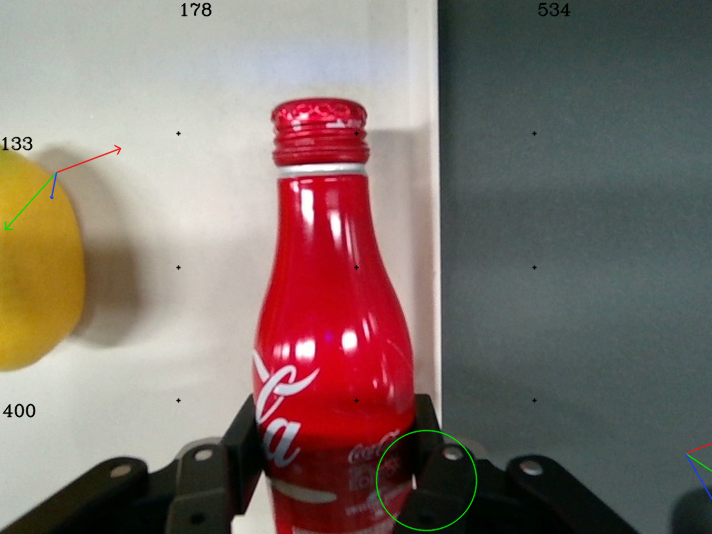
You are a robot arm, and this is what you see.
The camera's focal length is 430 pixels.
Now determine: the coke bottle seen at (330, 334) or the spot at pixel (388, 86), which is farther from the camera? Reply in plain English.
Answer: Probably the spot at pixel (388, 86).
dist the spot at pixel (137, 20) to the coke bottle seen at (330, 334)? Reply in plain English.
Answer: The distance is about 0.15 m.
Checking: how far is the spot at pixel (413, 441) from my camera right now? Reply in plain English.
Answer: Depth: 0.13 m.
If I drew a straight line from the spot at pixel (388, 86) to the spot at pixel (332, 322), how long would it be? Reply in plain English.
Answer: Looks like 0.10 m.
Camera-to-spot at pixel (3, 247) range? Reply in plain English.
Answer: I'd estimate 0.14 m.
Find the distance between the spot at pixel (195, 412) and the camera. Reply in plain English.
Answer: Looks like 0.19 m.
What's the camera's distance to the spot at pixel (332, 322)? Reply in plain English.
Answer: It's roughly 0.11 m from the lens.
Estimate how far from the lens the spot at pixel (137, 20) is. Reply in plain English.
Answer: I'd estimate 0.16 m.
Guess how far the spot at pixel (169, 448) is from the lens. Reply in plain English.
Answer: It's 0.20 m away.
